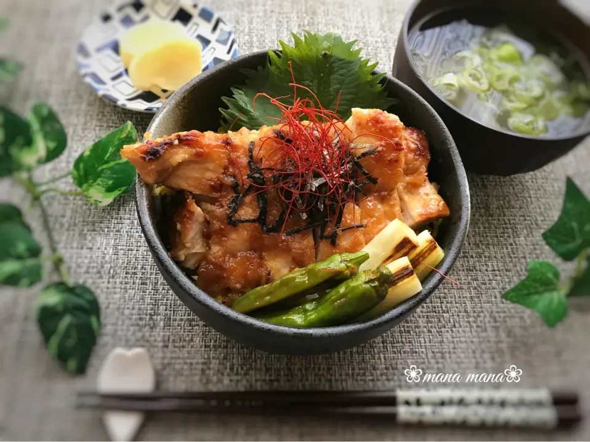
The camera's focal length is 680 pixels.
For the green shishito pepper @ [300, 281] versus the wooden chopstick @ [324, 409], the larger object is the wooden chopstick.
The breadth of the grilled leek segment @ [397, 288] is about 16 millimetres.
The estimated distance from the grilled leek segment @ [397, 288] to the wooden chopstick @ [324, 409] is 68 millimetres.
Depth comparison of the green shishito pepper @ [300, 281] and the yellow pickled daikon slice @ [167, 65]: the farther is the yellow pickled daikon slice.
From the look of it, the wooden chopstick @ [324, 409] is 305 millimetres from the camera.
